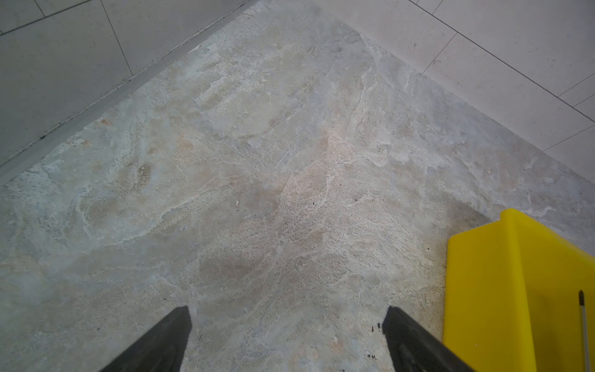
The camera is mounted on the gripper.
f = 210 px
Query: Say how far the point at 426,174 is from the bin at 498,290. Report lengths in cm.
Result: I get 16.3 centimeters.
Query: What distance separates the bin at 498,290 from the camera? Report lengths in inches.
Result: The camera is 7.3 inches from the bin at 498,290.
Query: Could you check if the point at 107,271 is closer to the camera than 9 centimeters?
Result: No.
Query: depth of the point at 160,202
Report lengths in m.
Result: Its depth is about 0.193 meters.
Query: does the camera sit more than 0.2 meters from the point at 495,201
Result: Yes.
